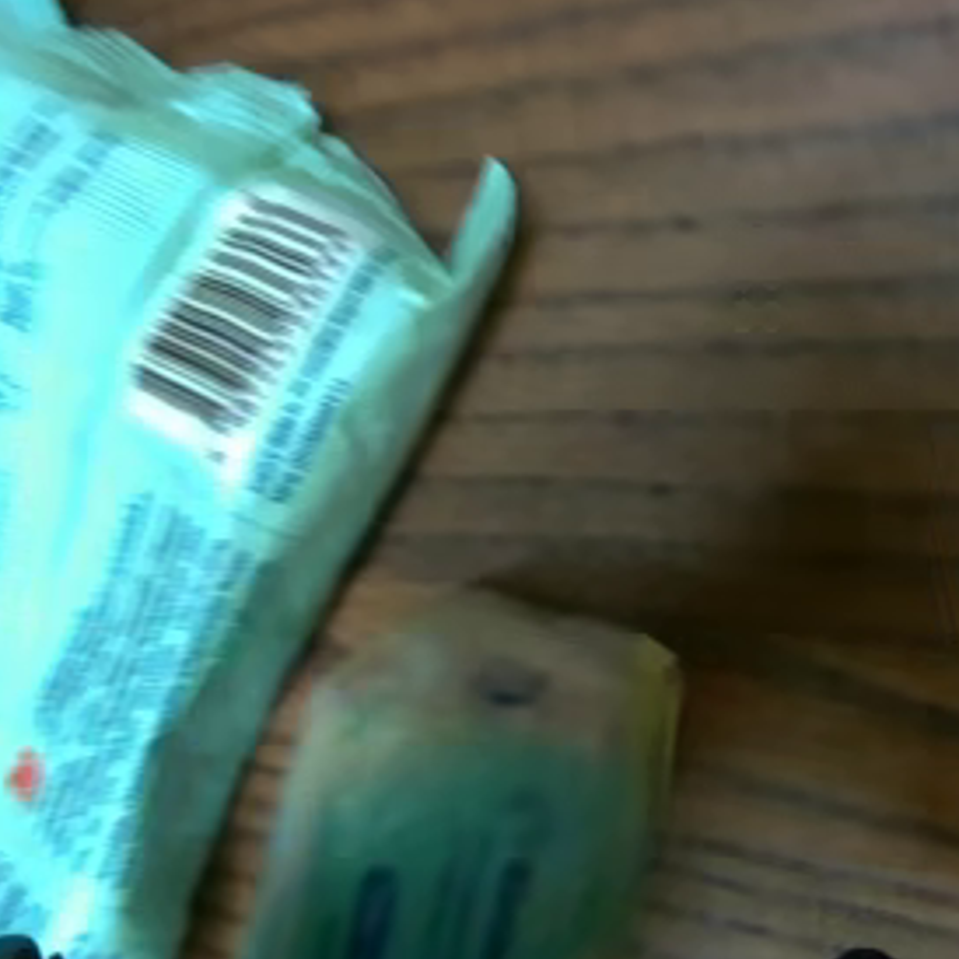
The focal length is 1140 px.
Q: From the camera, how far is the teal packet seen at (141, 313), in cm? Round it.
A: Somewhere near 11 centimetres.
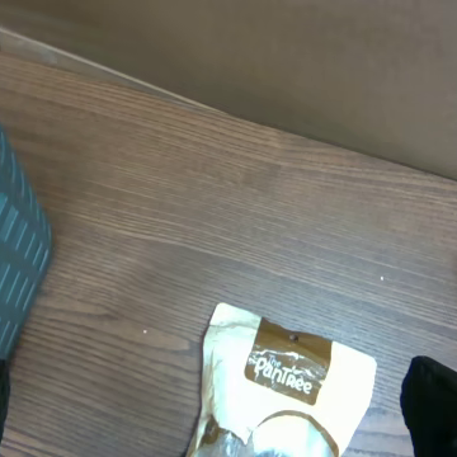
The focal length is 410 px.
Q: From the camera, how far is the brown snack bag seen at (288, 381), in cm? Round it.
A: Somewhere near 36 centimetres.
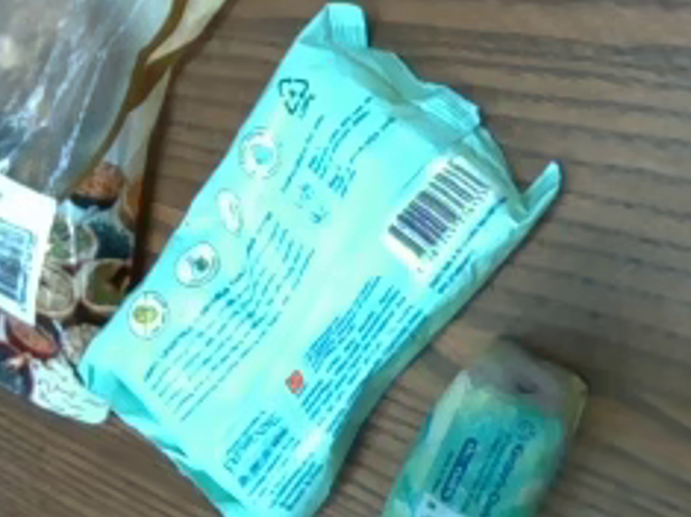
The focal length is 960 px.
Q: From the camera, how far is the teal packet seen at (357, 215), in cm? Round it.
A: Somewhere near 23 centimetres.
